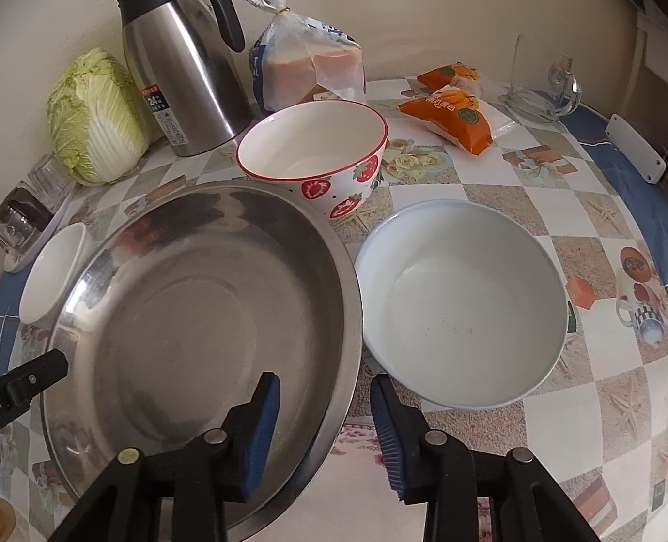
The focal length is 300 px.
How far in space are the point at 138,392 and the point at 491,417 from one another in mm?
219

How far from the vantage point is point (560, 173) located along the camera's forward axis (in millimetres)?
241

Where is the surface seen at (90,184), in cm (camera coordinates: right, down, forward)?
(-36.5, -14.6, 32.6)

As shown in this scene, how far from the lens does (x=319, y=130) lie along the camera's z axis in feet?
0.821

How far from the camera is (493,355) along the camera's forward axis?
0.146m

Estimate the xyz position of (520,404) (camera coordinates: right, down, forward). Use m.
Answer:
(0.114, 0.077, 0.141)

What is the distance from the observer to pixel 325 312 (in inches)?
5.71

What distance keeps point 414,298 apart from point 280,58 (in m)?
0.256

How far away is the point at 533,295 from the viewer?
0.454 feet

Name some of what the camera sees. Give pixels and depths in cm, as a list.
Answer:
- pale round bowl (462,300): 16.7 cm

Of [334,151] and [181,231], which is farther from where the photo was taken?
[334,151]

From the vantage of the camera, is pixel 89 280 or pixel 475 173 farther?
pixel 475 173

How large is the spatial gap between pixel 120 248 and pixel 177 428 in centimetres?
14.8

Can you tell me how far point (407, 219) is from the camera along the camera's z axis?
0.160 metres

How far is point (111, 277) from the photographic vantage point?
0.624ft

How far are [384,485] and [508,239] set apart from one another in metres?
0.155

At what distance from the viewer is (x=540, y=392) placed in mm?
142

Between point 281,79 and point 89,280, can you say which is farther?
point 281,79
